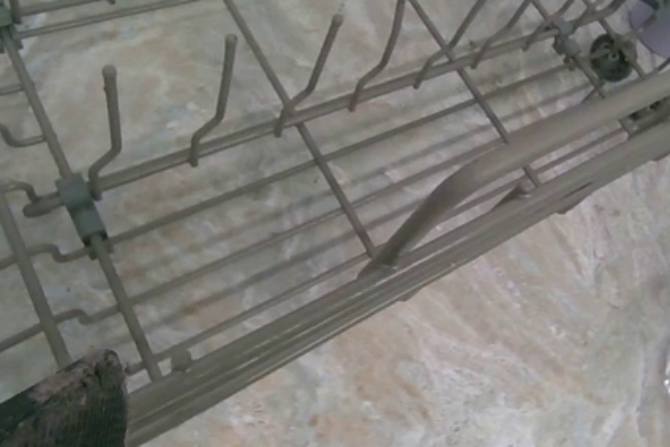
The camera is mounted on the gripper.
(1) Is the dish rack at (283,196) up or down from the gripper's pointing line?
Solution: down
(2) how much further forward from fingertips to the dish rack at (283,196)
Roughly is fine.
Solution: 9 inches
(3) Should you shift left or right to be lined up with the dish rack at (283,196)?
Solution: left
